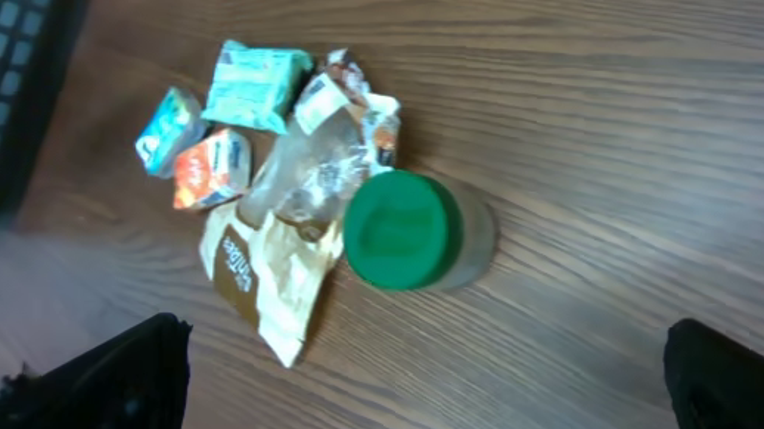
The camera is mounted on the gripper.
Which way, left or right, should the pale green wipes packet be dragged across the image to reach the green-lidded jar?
Right
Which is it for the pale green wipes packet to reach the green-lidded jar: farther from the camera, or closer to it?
Closer
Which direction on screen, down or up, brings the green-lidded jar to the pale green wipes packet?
Up
